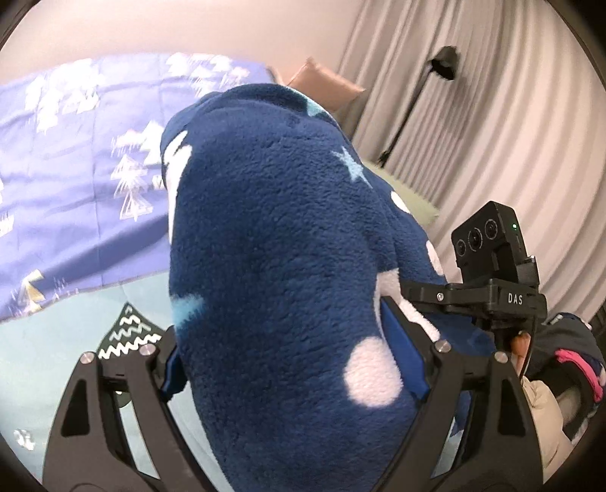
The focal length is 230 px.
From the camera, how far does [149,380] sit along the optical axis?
5.2cm

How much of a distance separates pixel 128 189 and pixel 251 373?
0.554 metres

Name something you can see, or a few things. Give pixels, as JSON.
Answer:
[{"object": "purple-blue blanket", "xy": [76, 151]}]

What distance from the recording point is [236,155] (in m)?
0.087

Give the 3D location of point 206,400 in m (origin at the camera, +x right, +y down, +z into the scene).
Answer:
(-0.030, 0.056, 0.062)

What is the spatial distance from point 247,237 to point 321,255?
26mm

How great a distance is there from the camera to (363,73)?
105.6cm

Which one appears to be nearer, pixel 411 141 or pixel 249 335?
pixel 249 335

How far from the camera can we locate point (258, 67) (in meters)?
0.818

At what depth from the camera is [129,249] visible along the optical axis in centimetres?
40.6

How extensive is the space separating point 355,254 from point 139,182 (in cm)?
56.6

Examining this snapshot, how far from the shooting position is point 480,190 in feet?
2.556

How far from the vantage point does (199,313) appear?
0.234 feet

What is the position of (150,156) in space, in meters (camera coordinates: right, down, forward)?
(-0.378, -0.220, 0.503)

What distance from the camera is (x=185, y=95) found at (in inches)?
23.94

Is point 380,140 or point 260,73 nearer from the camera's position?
point 260,73

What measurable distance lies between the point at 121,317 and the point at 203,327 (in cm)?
28.3

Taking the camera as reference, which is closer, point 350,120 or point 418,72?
point 418,72
